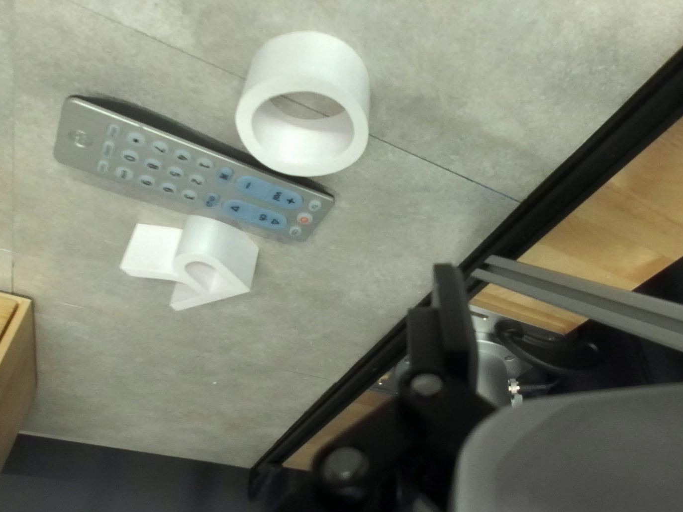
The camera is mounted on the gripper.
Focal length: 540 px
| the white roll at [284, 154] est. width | 6.2 centimetres |
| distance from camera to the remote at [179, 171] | 30.8 centimetres |
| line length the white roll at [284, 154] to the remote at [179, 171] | 6.8 centimetres |
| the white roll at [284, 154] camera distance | 28.8 centimetres |
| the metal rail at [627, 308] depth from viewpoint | 28.0 centimetres |
